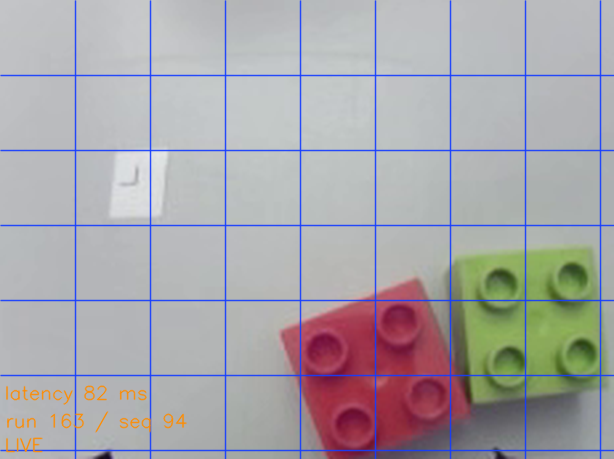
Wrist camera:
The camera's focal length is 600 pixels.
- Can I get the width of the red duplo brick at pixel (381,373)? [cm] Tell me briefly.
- Best guess: 3.1 centimetres.
